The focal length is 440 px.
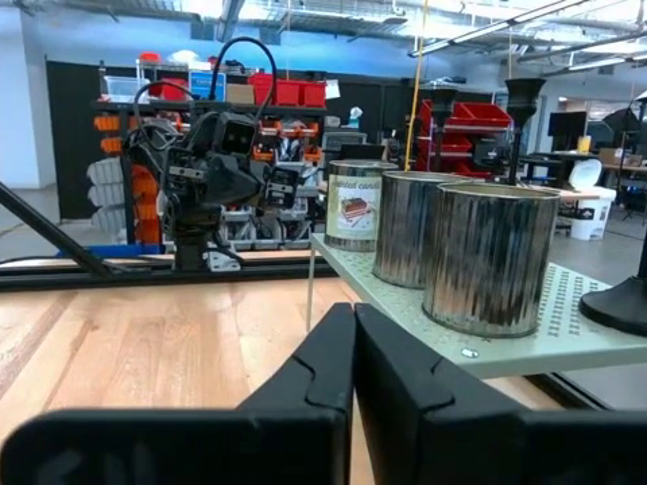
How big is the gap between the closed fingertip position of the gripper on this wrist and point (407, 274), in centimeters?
25.1

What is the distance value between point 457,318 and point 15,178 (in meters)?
5.261

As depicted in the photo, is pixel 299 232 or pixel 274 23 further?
pixel 274 23

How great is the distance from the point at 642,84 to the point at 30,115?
23.212 feet

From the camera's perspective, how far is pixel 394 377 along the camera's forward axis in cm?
6.9

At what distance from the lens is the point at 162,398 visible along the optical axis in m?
0.414

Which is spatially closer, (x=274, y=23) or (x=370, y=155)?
(x=370, y=155)

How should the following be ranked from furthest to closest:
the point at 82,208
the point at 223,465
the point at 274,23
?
1. the point at 274,23
2. the point at 82,208
3. the point at 223,465

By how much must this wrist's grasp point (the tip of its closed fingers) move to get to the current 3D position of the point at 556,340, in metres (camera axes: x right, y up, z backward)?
(0.136, -0.041, -0.159)

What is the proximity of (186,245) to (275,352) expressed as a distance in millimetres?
296

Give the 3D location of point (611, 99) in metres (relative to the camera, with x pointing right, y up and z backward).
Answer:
(3.575, 1.785, -5.489)

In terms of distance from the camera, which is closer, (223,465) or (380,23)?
(223,465)

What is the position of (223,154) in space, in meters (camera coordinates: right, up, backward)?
(-0.132, 0.115, -0.562)

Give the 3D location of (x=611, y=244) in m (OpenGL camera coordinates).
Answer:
(3.042, -0.023, -4.668)

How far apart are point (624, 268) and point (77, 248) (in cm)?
436.5

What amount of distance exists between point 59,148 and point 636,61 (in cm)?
621.2

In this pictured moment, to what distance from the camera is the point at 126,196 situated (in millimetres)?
2451

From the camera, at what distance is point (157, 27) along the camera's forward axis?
15.929 ft

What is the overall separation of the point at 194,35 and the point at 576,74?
4.646 metres

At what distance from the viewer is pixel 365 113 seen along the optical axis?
16.138 ft

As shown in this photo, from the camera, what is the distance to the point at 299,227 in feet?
7.875

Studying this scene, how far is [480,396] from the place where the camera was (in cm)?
6.1

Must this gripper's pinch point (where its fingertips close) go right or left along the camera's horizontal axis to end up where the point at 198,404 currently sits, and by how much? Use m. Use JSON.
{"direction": "left", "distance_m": 0.125}

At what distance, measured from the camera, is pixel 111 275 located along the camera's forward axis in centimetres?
69.3

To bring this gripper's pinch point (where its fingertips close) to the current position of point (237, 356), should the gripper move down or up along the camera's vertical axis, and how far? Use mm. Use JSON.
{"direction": "down", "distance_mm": 113}

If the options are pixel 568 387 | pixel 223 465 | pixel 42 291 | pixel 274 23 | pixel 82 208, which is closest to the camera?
pixel 223 465

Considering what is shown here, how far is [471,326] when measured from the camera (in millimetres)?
272
